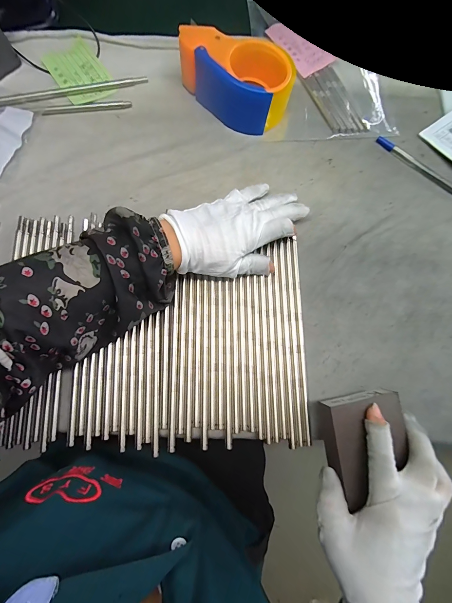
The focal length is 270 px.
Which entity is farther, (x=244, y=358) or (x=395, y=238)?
(x=395, y=238)

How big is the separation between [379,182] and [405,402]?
26.7 centimetres

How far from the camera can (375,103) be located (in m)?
0.376

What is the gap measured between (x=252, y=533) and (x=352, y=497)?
0.226 m

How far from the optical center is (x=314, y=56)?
38.9 cm

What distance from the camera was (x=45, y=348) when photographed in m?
0.215

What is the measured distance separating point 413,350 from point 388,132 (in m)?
0.293

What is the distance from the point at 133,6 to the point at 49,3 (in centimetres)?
29.9

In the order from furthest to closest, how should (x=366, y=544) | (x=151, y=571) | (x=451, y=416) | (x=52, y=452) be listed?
(x=451, y=416), (x=52, y=452), (x=366, y=544), (x=151, y=571)

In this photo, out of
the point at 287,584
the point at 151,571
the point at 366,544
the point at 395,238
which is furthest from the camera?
the point at 287,584

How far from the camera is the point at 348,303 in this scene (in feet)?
1.028

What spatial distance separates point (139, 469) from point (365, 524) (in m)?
0.205

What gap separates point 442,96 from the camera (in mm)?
390

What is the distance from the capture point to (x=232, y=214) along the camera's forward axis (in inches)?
11.33

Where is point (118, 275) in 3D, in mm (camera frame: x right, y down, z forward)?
(-90, -21, 230)

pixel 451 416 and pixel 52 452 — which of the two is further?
pixel 451 416

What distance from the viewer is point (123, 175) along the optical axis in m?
0.341

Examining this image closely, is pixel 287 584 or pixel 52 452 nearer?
pixel 52 452

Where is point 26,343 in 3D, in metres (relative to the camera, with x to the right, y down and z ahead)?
(-0.147, 0.031, 0.202)

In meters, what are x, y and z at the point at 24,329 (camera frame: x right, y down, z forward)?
(-0.141, 0.020, 0.192)

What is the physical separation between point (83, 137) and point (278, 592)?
1.398 m

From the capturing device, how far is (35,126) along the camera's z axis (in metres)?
0.348

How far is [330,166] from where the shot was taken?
35.6 centimetres
